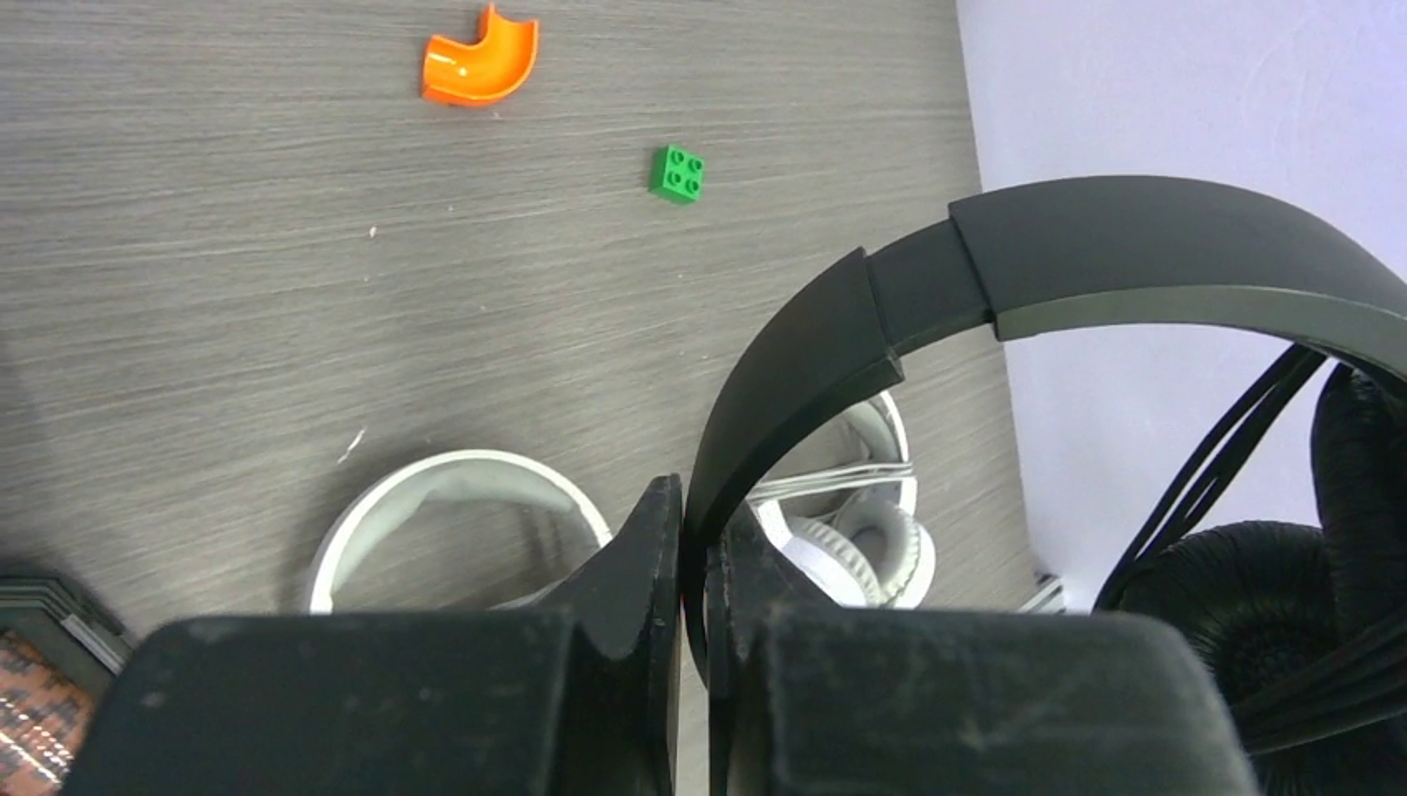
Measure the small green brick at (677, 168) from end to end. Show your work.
Physical span ≈ 3.9 cm
Endpoints: (670, 200), (683, 147)
Span in pixels = √((683 - 670)² + (200 - 147)²) = 55 px
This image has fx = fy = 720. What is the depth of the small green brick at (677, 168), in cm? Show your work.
Distance from the camera = focal length × physical span / span in pixels = 720 × 3.9 / 55 = 51.1 cm
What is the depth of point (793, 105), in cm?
61.3
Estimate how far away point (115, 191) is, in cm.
34.3
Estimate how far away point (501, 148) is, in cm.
45.9
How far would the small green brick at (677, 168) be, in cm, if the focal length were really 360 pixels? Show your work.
Distance from the camera = focal length × physical span / span in pixels = 360 × 3.9 / 55 = 25.5 cm
